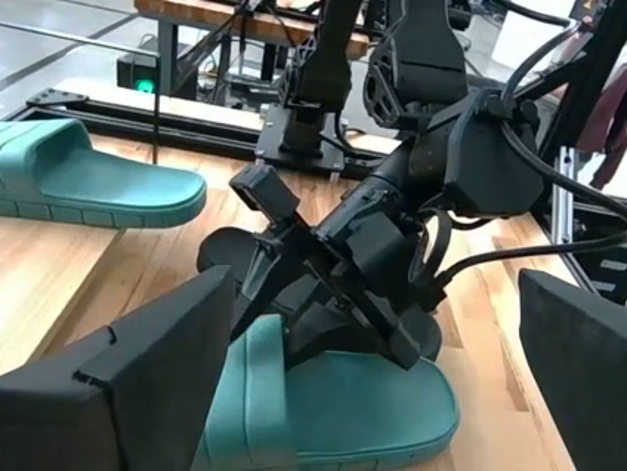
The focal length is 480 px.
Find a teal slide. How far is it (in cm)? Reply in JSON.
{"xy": [17, 169], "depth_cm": 38.4}
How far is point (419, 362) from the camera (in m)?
0.378
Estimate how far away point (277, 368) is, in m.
0.310
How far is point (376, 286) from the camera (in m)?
0.299
